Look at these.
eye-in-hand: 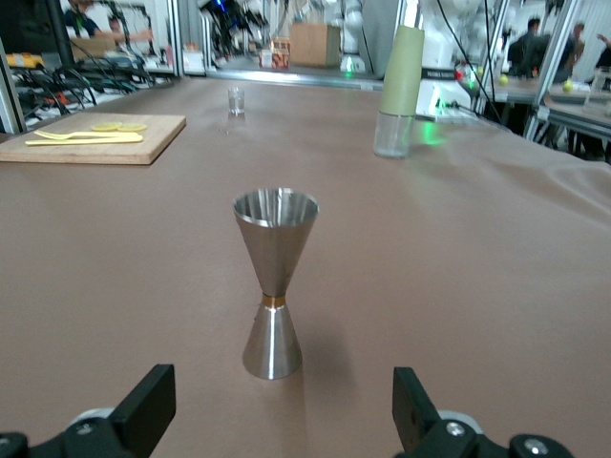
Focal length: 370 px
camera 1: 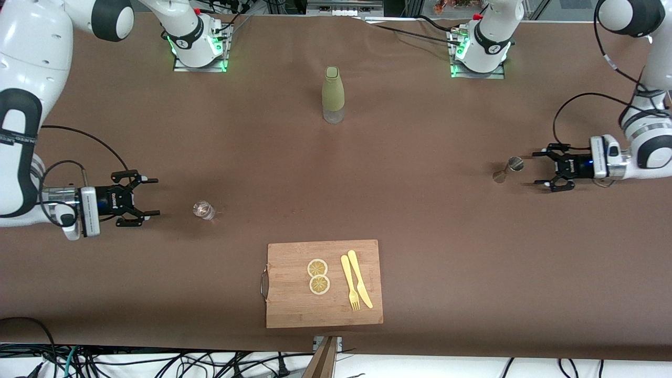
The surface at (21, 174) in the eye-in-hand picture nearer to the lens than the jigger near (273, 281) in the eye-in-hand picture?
nope
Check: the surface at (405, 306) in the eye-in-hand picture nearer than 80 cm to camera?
yep
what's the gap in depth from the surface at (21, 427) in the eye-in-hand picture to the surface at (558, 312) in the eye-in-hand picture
Close to 12.4 cm.
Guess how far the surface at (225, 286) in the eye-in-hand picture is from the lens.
It's 32.7 cm away.
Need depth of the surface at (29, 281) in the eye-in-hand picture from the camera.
It's roughly 31.5 cm from the lens.
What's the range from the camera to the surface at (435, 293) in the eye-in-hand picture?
Maybe 33.9 cm.
